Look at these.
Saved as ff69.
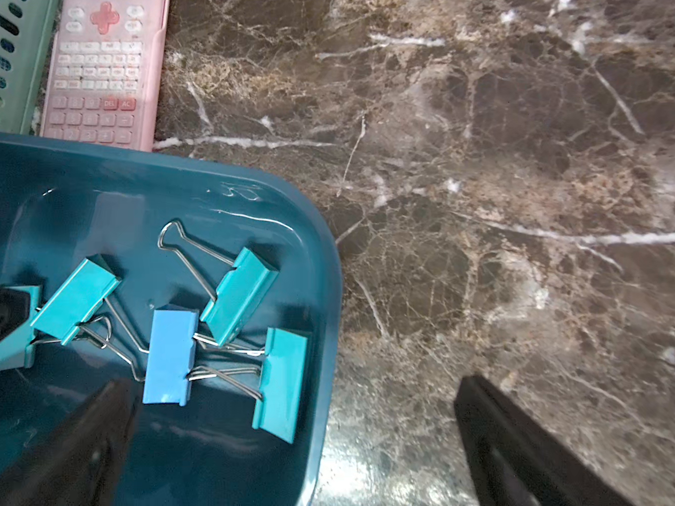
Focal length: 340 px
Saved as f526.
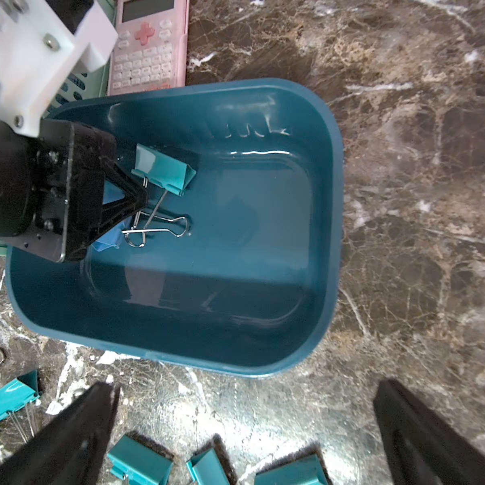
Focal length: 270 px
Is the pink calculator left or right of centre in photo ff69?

Left.

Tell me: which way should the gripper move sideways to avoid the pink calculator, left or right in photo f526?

Right.

